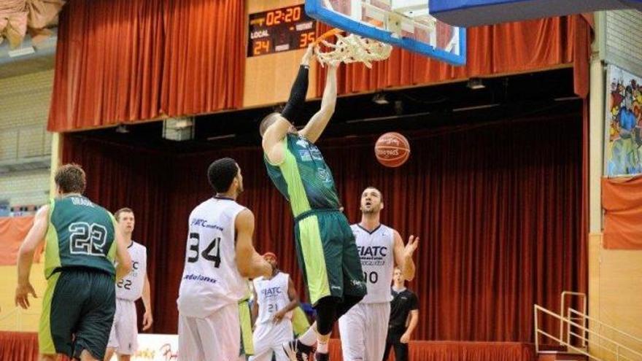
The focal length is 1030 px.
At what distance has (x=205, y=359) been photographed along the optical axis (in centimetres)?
763

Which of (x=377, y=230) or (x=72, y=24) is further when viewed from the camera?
(x=72, y=24)

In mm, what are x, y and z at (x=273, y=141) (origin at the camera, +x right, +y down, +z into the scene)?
(-385, -312, 8328)

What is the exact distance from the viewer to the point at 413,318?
15.5 meters

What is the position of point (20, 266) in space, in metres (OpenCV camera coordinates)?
(-2.41, 0.69, 8.28)

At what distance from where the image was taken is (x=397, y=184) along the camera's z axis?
2339 cm

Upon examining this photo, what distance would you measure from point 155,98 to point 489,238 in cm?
752

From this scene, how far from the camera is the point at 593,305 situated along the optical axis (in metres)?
15.4

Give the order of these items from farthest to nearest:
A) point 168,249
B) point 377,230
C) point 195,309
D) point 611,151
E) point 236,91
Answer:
point 168,249
point 236,91
point 611,151
point 377,230
point 195,309

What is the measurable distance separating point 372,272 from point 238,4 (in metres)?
11.0

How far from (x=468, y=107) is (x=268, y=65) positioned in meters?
4.64

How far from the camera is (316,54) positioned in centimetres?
904

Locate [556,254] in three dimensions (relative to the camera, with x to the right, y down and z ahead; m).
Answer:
(4.71, 1.49, 20.66)

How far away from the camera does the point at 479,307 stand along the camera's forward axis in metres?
21.5

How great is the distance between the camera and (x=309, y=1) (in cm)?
1034

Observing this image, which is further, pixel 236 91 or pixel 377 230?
pixel 236 91

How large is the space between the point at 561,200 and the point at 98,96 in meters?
9.95

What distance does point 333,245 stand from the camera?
8180 mm

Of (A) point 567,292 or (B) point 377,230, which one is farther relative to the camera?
(A) point 567,292

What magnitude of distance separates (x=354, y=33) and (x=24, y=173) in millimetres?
19332

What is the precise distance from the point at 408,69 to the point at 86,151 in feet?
30.7

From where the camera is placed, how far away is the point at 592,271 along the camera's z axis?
610 inches

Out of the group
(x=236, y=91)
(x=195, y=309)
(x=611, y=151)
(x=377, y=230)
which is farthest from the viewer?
(x=236, y=91)
